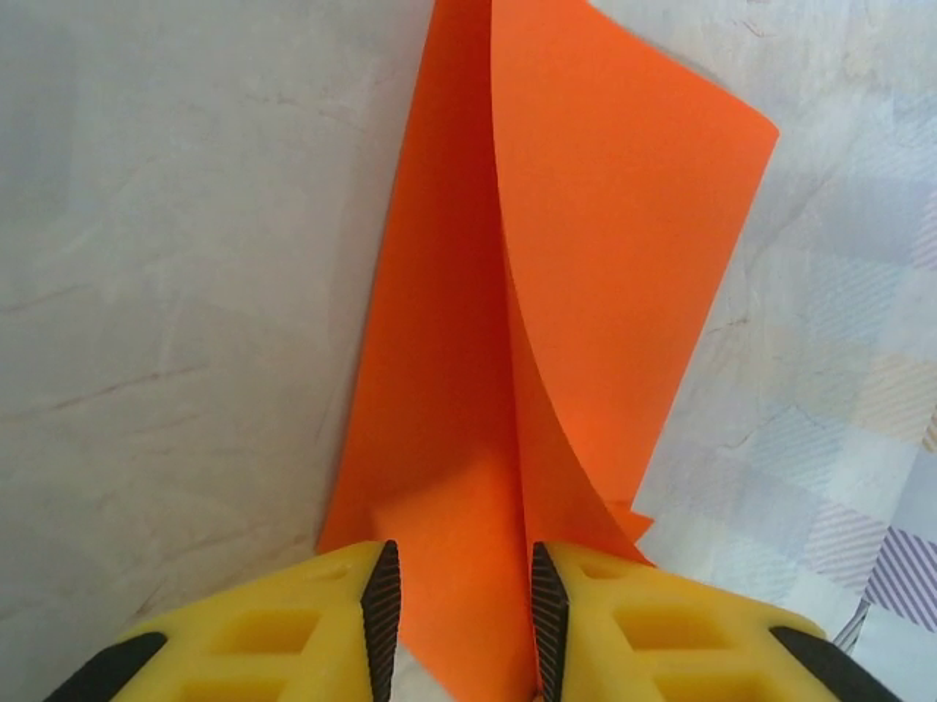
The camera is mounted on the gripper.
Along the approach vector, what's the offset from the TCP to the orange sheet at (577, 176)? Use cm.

about 4.2 centimeters

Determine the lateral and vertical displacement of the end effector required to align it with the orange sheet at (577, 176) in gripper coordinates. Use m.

0.021 meters right, then 0.055 meters up

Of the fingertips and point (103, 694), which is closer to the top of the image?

the fingertips

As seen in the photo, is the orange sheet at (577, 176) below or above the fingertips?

above

